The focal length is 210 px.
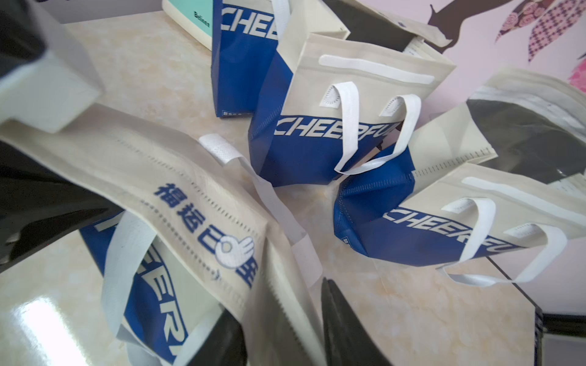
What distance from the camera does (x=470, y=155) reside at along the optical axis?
21.7 cm

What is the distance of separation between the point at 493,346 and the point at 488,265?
0.526 feet

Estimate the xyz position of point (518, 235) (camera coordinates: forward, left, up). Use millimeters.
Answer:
(242, -275, -66)

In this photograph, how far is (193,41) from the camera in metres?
0.514

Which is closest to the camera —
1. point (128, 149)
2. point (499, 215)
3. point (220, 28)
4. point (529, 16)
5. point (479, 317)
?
point (128, 149)

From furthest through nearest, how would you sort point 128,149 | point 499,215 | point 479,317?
point 479,317
point 499,215
point 128,149

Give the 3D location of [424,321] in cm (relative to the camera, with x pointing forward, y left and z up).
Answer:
(37.8, -25.6, -25.1)

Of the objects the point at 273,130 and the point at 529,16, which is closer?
the point at 273,130

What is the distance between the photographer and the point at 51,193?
107 mm

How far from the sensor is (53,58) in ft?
0.218

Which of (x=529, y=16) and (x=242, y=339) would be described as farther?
(x=529, y=16)

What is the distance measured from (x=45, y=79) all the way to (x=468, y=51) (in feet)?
1.829

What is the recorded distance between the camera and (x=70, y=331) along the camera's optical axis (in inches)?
9.35

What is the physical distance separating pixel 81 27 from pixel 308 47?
54.4cm

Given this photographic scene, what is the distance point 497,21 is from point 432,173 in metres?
0.310

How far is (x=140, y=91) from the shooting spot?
1.335 feet

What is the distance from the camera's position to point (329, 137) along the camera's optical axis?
27.9cm

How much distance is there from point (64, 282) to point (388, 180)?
0.444 meters

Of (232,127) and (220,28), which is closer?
(220,28)

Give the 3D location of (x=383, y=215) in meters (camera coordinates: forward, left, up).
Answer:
(0.270, -0.129, -0.048)

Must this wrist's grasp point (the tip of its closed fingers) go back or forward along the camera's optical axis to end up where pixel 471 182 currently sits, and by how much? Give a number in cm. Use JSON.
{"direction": "forward", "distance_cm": 10.3}

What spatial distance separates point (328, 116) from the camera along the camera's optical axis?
250 mm

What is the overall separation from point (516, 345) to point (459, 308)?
0.134m

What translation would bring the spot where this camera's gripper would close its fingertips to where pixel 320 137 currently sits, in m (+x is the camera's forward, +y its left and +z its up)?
(0.181, -0.046, 0.099)

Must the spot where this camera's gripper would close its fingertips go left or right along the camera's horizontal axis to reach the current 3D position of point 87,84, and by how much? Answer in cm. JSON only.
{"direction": "left", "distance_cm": 7.4}

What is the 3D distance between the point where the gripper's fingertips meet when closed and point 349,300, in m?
0.317

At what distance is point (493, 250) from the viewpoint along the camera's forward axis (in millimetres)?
276
